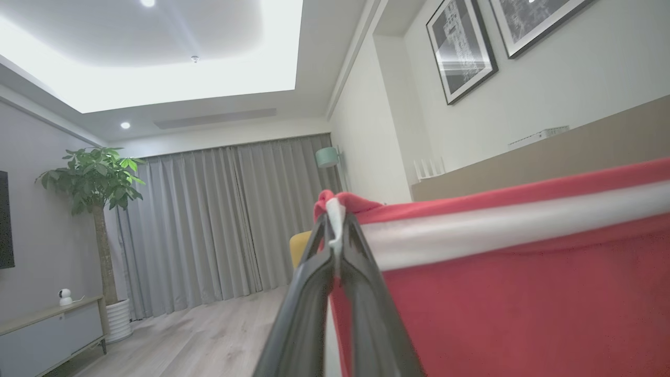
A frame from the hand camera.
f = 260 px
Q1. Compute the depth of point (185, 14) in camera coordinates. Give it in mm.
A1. 1834 mm.

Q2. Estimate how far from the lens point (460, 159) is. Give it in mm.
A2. 1778 mm.

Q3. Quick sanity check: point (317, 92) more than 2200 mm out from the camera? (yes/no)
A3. Yes.

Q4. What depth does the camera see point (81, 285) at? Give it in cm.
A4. 237.8 cm.

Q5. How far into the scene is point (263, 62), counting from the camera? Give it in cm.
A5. 249.2 cm.

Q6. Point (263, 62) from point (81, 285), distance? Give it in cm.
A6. 281.8 cm.

